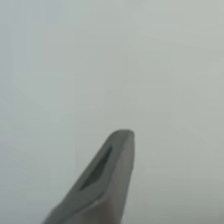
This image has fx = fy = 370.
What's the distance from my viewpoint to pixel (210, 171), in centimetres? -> About 45.1cm
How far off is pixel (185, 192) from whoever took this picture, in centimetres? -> About 46.6cm
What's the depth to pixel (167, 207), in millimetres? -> About 476mm
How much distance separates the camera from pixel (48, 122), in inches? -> About 16.5in
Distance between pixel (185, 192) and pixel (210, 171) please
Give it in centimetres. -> About 4.3cm
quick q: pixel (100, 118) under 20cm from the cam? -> No
